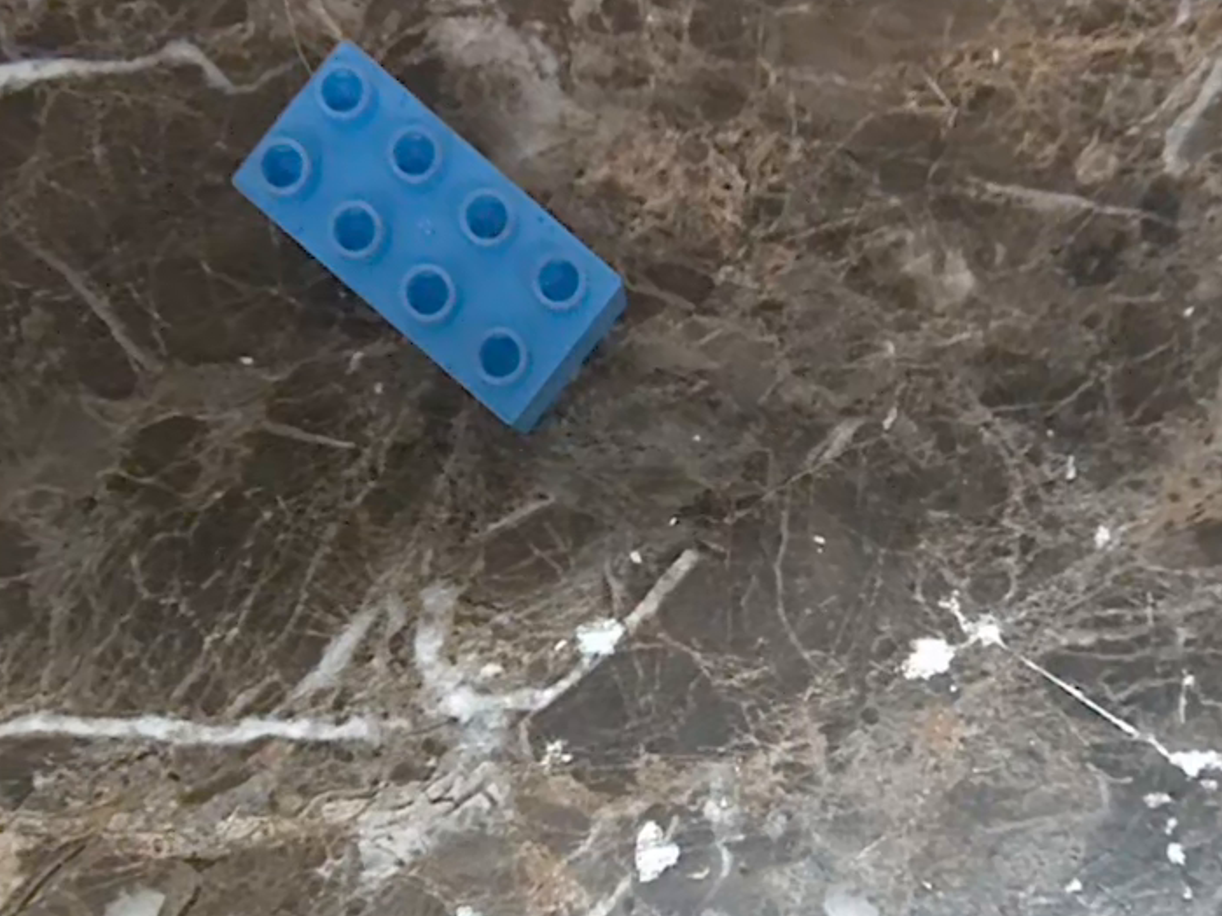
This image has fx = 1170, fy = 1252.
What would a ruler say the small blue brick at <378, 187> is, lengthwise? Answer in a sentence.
Lengthwise, the small blue brick at <378, 187> comes in at around 6.6 cm.
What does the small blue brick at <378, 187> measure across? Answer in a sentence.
The small blue brick at <378, 187> is approximately 3.1 cm in width.
